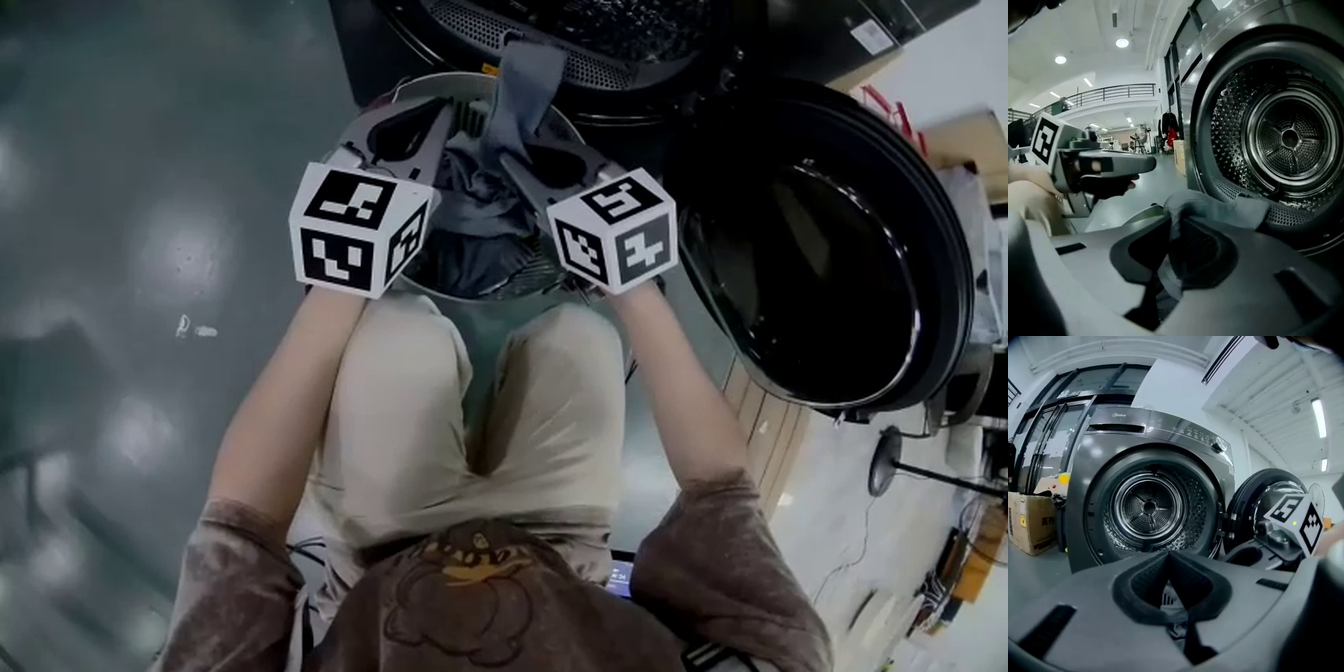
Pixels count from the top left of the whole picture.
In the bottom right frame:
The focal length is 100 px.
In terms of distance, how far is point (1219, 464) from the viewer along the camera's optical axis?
353mm

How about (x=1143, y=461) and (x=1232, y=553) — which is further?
(x=1143, y=461)

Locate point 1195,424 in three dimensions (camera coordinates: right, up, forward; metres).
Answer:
(0.079, 0.303, 0.316)

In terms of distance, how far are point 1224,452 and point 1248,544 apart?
369mm

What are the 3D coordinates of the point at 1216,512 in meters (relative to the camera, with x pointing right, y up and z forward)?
(0.154, -0.031, 0.367)

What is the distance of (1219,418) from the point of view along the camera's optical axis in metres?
1.510

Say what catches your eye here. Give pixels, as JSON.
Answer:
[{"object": "cardboard box", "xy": [1032, 523]}]

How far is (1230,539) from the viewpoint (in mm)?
320

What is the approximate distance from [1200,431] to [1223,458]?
0.144 meters

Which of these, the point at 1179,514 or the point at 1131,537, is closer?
the point at 1131,537

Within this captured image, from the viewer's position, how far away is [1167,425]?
0.893ft

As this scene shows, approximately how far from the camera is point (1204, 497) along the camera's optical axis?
0.392 metres

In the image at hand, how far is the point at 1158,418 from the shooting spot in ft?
0.861

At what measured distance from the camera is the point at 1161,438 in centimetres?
26.5

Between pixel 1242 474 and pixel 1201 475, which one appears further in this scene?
pixel 1242 474

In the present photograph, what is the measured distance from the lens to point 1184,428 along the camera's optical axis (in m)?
0.296

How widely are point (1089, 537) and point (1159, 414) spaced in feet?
1.473

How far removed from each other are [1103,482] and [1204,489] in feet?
1.065
